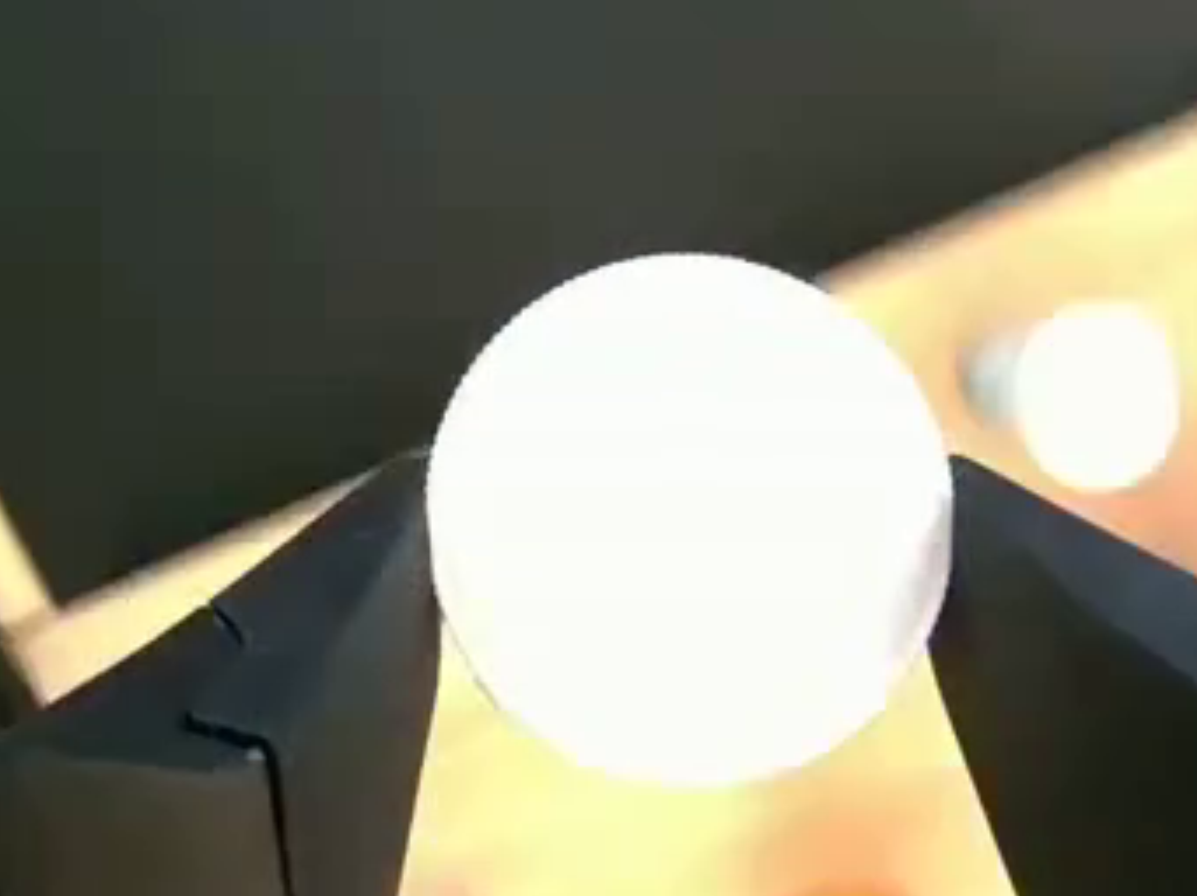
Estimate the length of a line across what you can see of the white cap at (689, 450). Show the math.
Actual span ≈ 4.4 cm
Endpoints: (689, 257), (689, 782)
Span in the image = 782 - 257 = 525 px
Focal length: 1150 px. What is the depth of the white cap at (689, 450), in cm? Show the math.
Distance = focal length × actual span / span in the image = 1150 × 4.4 / 525 = 9.6 cm
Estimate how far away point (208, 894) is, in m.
0.055
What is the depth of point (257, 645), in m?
0.070
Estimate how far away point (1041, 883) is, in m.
0.083
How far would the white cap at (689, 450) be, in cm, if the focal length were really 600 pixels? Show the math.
Distance = focal length × actual span / span in the image = 600 × 4.4 / 525 = 5.0 cm
